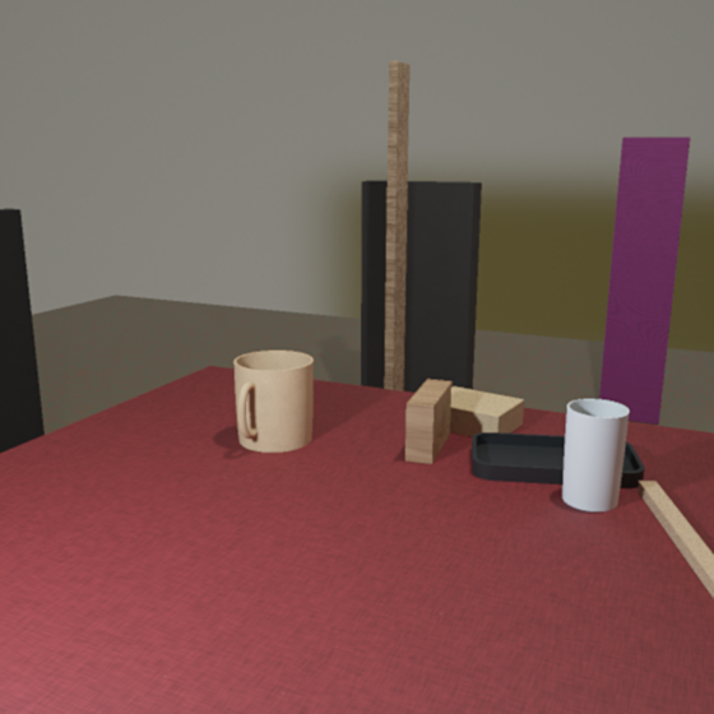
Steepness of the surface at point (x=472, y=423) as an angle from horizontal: 90 deg
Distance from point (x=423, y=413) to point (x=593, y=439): 207 millimetres
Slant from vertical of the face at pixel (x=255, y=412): 1 deg
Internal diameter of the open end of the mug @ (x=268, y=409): 95 millimetres
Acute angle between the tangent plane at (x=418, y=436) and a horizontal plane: 90 deg
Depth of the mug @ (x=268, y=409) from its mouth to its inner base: 102 millimetres
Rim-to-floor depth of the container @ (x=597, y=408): 97 millimetres
